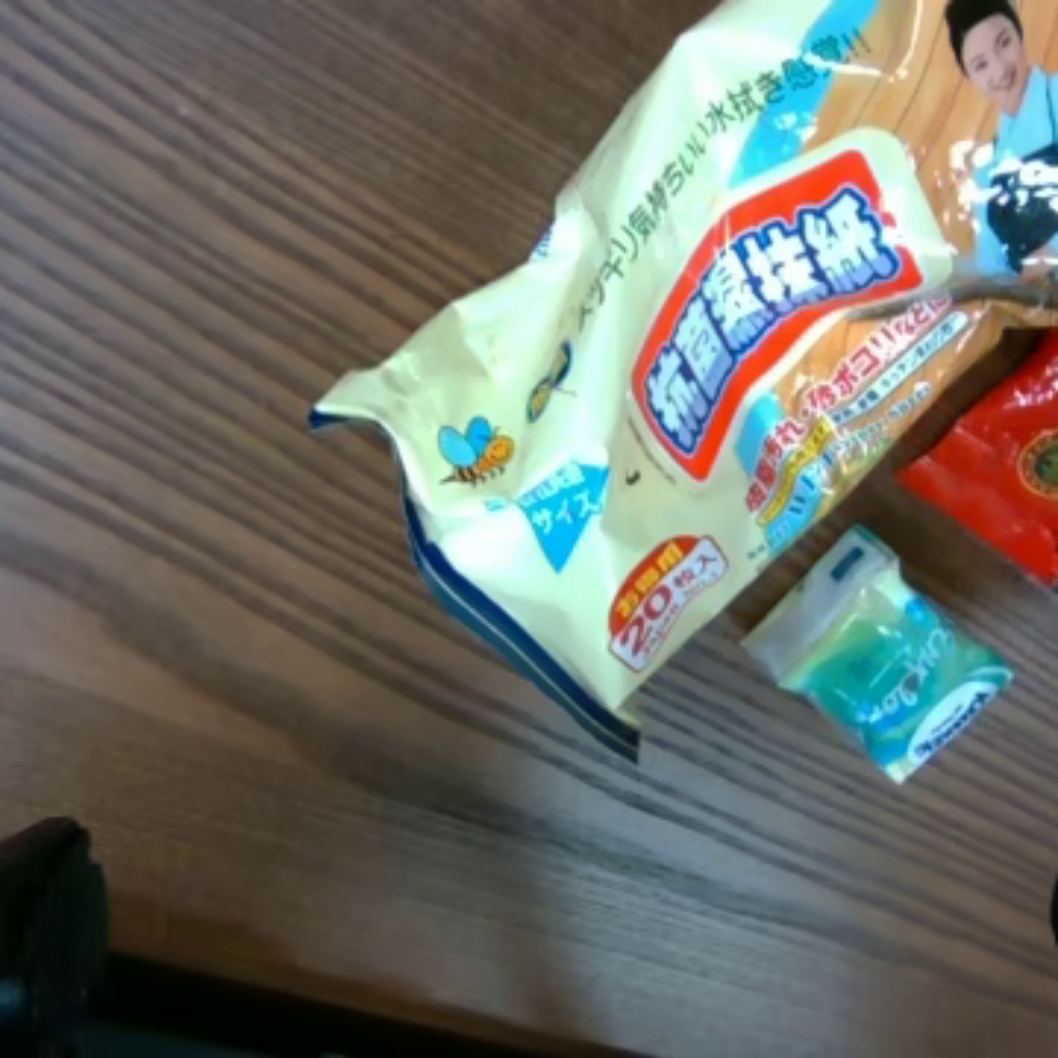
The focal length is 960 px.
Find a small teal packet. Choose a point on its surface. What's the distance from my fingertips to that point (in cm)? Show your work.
Where the fingertips would meet: at (571, 870), depth ≈ 9.5 cm
Small teal packet: at (856, 645), depth ≈ 27.2 cm
Ahead = object depth - fingertip depth = 27.2 - 9.5 = 17.7 cm
Right of the fingertips ≈ 8.0 cm
Down from the fingertips ≈ -0.2 cm
Straight-line distance = √(ahead² + right² + down²) = √(17.7² + 8.0² + (-0.2)²) = 19.4 cm
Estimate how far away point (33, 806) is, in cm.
26.6
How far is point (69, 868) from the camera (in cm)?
9.0
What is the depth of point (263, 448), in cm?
24.1
